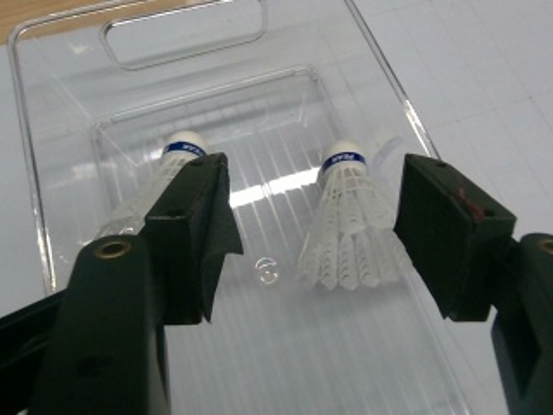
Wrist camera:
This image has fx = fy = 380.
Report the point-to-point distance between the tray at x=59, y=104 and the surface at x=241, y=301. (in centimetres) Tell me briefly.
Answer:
Roughly 17.2 cm.
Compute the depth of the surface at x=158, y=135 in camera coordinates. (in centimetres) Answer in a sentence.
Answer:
It's roughly 24.0 cm from the lens.
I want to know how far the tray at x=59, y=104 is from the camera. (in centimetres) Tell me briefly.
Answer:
24.5 cm or so.
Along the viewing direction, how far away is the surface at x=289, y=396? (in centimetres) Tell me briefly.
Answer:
19.1 cm from the camera.
